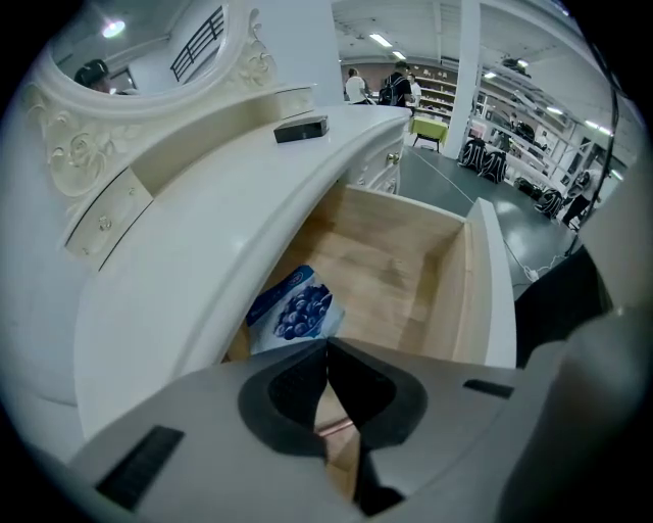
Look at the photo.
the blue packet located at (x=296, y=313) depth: 18 centimeters
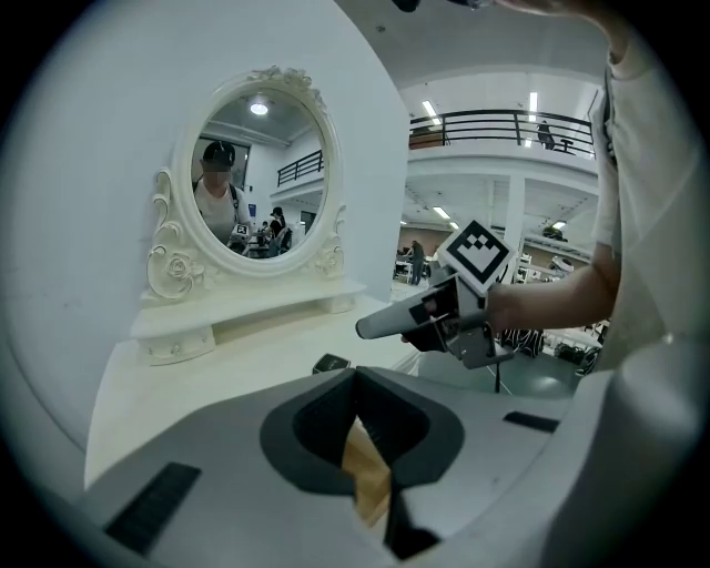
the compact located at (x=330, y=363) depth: 33 centimeters
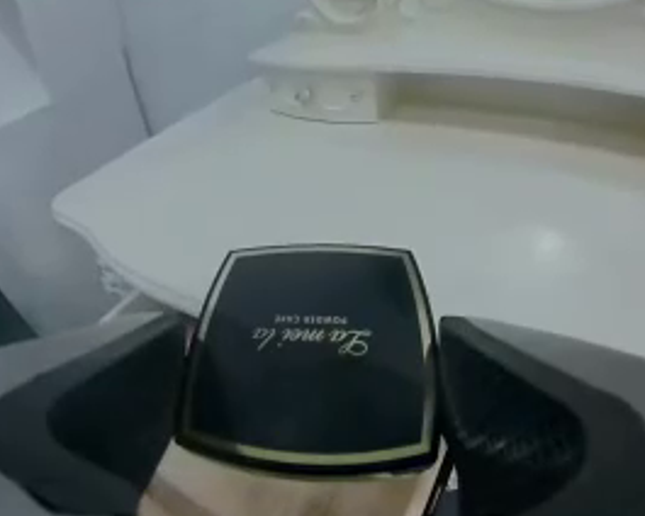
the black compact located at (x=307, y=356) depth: 10 centimeters
